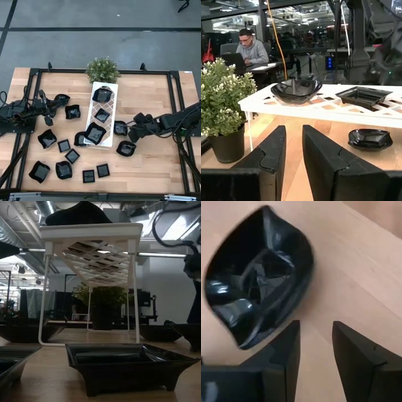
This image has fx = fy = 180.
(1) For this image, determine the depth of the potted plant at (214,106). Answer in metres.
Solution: 0.294m
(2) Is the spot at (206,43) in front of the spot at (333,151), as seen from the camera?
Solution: no
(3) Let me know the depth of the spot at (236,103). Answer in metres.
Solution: 0.314m
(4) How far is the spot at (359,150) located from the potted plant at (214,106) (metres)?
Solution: 0.314m
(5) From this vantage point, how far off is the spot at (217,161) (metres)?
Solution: 0.390m
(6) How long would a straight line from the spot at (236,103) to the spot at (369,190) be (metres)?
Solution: 0.301m
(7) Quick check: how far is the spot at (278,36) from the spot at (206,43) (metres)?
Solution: 1.679m
